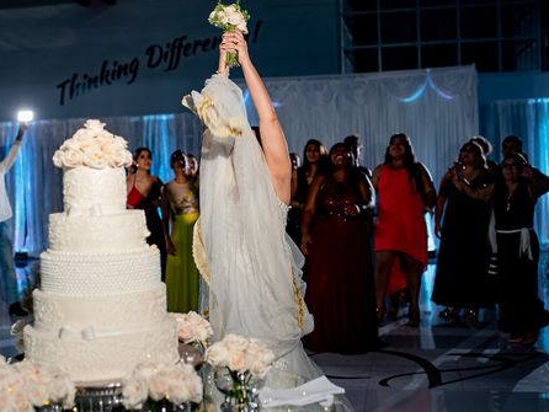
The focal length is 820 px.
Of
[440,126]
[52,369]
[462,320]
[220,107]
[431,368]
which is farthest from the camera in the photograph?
[440,126]

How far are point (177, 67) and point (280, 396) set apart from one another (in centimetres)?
1422

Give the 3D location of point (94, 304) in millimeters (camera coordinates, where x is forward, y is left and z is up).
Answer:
(2942, 653, -357)

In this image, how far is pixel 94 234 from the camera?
303cm

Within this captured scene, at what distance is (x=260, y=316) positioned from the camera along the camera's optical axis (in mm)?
3752

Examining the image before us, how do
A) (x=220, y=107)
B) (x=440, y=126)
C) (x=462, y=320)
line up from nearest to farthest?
(x=220, y=107)
(x=462, y=320)
(x=440, y=126)

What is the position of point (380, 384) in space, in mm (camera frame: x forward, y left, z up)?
(5952, -767, -1288)

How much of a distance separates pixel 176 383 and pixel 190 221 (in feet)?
17.3

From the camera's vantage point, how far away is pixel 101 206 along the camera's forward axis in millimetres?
3101

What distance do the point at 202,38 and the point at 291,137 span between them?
508 cm

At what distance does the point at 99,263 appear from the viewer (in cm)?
296

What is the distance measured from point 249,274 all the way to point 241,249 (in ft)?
0.41

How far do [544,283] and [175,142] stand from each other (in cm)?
703

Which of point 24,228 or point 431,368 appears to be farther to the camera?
point 24,228

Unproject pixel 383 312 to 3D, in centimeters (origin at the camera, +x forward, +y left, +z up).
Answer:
(849, -112, -110)

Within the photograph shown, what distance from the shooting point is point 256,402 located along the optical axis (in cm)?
296

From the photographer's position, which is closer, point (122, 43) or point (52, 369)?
point (52, 369)

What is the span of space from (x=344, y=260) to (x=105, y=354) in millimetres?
4113

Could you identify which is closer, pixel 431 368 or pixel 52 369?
pixel 52 369

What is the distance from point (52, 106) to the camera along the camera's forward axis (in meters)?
17.0

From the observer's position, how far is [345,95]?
12.5 meters

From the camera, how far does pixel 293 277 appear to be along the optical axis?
160 inches

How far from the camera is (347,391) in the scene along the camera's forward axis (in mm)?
5753
